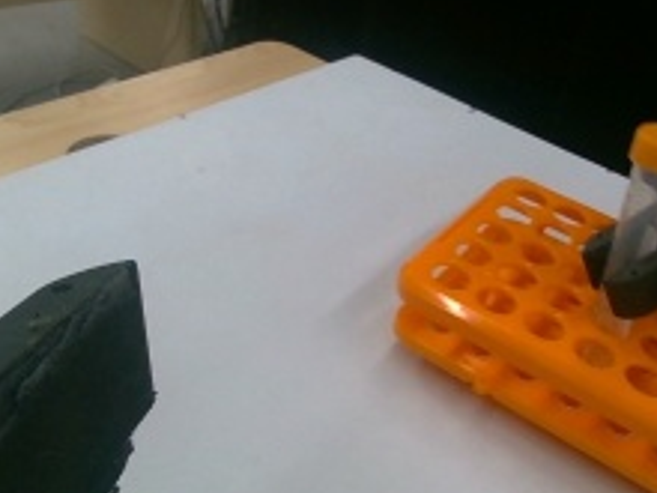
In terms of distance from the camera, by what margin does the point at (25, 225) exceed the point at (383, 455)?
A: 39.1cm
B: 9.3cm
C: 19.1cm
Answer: B
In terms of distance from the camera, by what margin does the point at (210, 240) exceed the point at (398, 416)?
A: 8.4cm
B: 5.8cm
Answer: A
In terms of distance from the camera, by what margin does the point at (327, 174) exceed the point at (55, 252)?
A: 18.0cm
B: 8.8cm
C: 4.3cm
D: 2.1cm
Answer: B
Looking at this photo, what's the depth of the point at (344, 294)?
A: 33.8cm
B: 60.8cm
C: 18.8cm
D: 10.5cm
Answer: A
